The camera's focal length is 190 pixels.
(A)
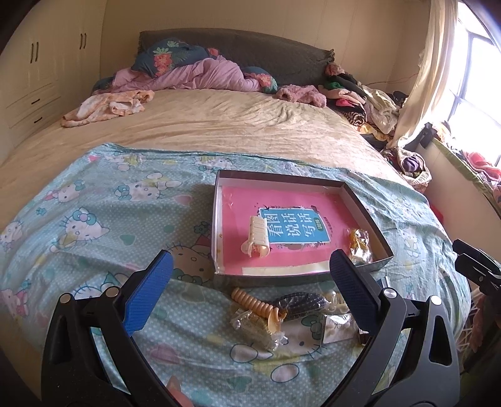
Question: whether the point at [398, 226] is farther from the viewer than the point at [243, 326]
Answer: yep

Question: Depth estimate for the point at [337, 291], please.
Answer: 25 centimetres

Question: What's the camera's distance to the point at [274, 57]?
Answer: 157 centimetres

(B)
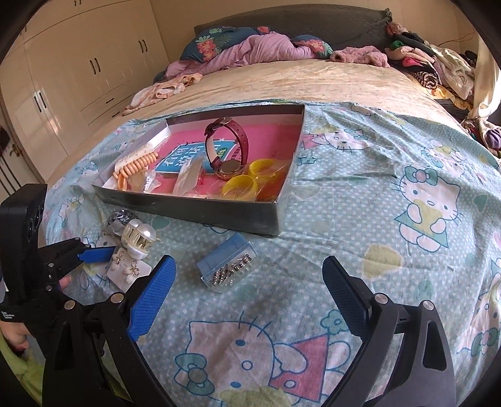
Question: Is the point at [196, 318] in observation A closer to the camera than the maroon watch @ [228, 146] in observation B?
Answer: yep

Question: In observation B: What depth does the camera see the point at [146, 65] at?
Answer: 186 centimetres

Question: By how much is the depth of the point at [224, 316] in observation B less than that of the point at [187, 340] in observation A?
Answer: 4 centimetres

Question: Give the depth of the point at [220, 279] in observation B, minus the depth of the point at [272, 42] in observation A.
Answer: -136 centimetres

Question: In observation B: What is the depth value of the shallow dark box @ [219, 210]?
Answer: 16 centimetres

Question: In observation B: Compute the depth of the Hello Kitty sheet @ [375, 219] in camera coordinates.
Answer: 14 centimetres

